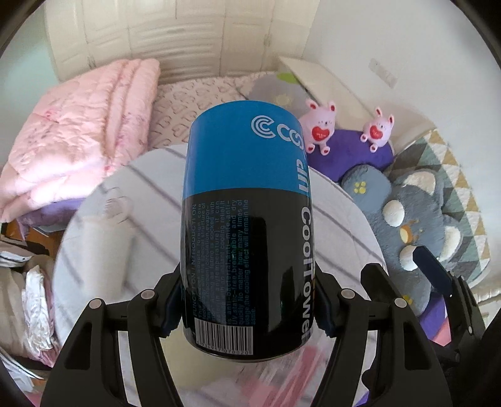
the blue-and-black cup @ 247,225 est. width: 59 mm
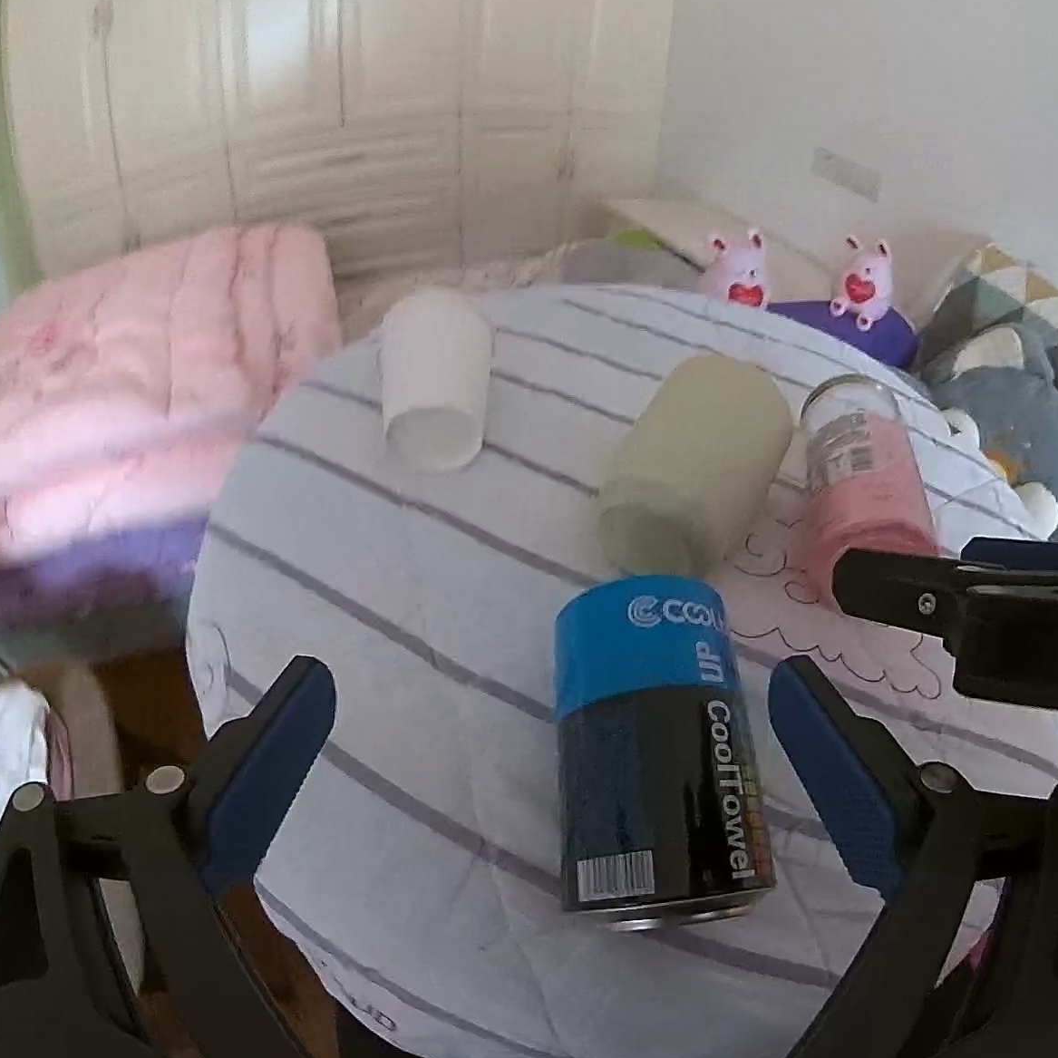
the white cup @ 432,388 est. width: 61 mm
